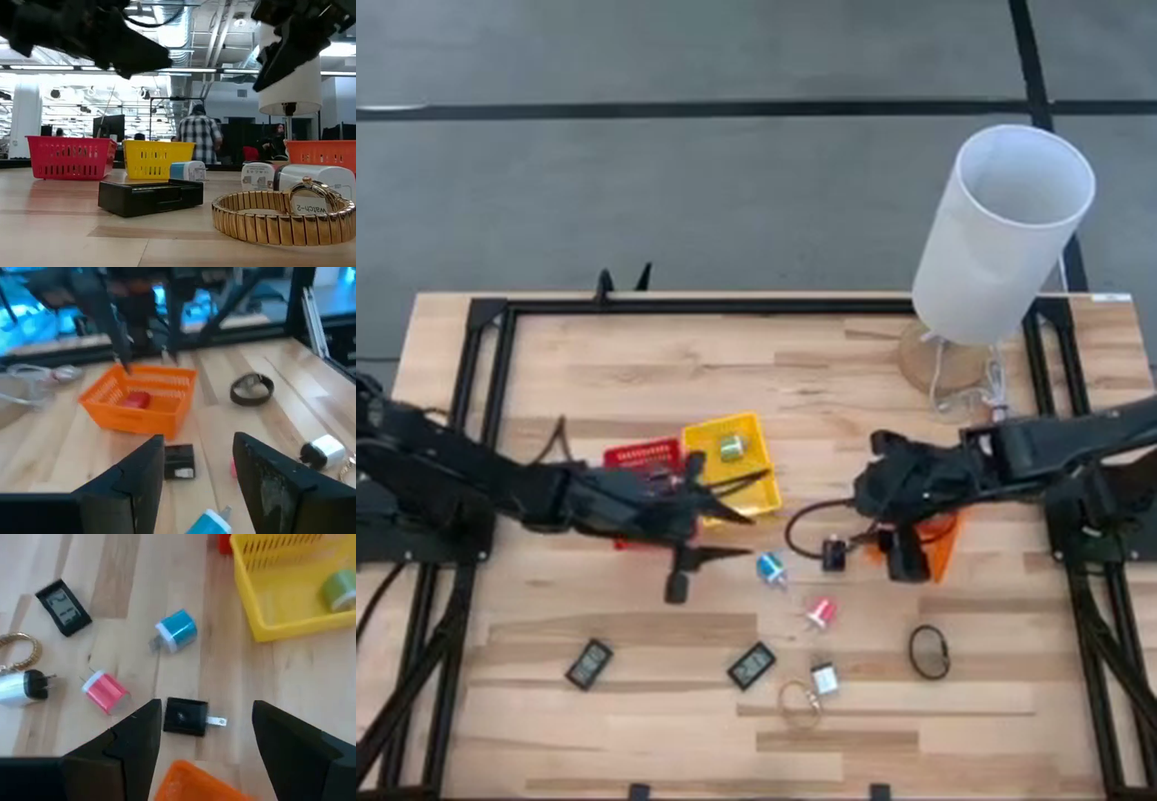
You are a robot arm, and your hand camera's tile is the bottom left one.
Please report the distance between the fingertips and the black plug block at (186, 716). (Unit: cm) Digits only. 10.4
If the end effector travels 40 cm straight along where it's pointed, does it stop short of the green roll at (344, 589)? no
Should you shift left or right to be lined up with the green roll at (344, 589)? right
